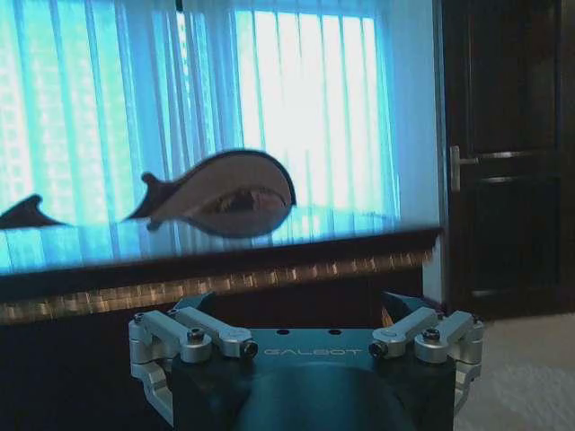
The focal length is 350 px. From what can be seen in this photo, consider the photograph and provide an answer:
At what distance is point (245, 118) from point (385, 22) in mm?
1380

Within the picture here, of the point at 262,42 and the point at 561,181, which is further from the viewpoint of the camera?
the point at 262,42

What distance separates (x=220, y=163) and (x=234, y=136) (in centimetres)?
70.4

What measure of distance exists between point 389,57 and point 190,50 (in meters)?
1.544

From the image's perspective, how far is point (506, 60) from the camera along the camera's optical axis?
72.28 inches

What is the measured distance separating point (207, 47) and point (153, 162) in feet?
2.996

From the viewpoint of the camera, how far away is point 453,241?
1.914m

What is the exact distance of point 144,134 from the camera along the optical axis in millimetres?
2393

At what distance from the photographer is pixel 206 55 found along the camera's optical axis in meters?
2.487

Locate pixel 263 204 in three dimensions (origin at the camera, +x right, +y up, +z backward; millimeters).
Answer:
(-99, 67, -1719)

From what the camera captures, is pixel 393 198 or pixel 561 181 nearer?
pixel 561 181

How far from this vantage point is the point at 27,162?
2213 mm

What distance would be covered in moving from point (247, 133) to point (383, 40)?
1360 millimetres

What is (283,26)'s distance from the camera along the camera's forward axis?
2.607 metres

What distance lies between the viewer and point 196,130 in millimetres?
2493

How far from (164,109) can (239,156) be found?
33.37 inches

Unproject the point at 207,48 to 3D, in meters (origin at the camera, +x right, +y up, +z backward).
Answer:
(-0.542, 1.208, -2.489)

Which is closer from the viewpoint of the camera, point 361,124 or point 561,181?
point 561,181

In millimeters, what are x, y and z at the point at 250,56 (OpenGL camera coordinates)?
(-248, 1188, -2561)

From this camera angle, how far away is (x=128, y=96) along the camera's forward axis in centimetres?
234.8

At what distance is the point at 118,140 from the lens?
234.9 centimetres
